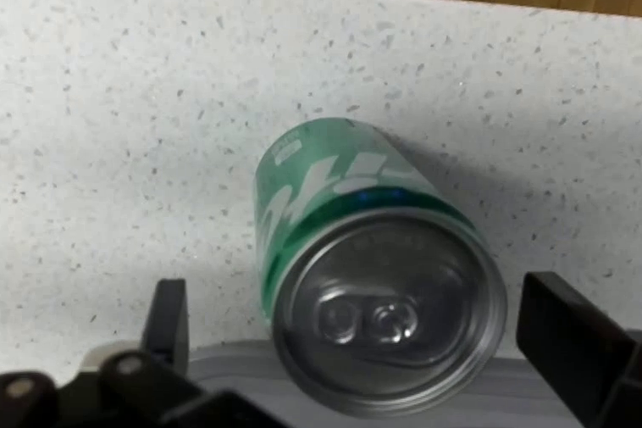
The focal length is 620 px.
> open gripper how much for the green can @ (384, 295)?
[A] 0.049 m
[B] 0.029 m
[A]
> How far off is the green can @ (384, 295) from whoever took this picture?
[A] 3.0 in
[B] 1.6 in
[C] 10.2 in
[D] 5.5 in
[D]
